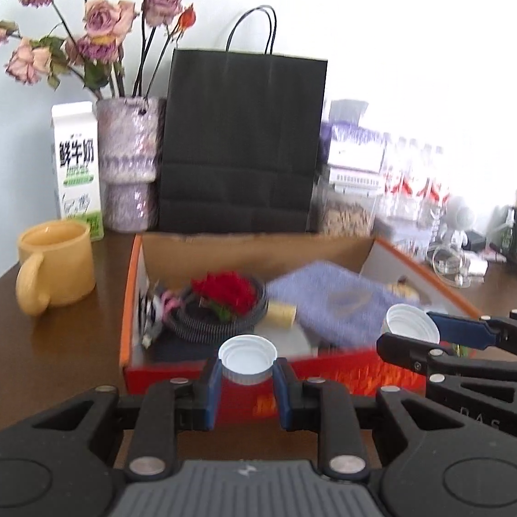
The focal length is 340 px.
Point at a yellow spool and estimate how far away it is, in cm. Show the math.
Location: (281, 316)
Edge pixels: (267, 311), (295, 318)
Span in pixels = √((295 - 267)² + (318 - 311)²) = 29 px
Physical span ≈ 2.5 cm
Depth = focal length × physical span / span in pixels = 340 × 2.5 / 29 = 29.3 cm
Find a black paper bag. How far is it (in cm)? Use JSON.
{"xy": [244, 146], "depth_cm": 52.7}
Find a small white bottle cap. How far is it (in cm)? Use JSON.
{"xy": [247, 359], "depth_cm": 15.1}
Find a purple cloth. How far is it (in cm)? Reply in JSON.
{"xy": [338, 297], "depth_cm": 32.8}
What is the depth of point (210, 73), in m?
0.48
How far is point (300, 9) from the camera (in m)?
0.49
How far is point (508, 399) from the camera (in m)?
0.10
